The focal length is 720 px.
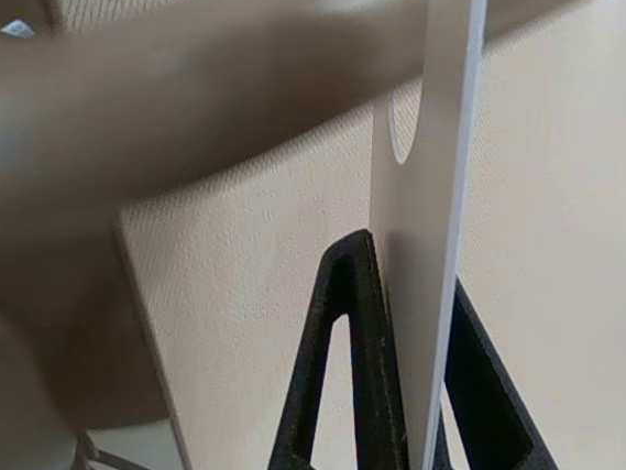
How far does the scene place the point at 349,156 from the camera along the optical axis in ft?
0.785

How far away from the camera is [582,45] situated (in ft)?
1.092

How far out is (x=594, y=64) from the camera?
34.9cm

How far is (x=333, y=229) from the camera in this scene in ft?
0.810

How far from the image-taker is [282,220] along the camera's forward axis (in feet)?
0.747

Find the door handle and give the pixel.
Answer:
[73, 112]

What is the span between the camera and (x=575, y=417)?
52.5 centimetres

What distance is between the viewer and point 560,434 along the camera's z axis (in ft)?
1.663

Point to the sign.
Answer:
[430,211]
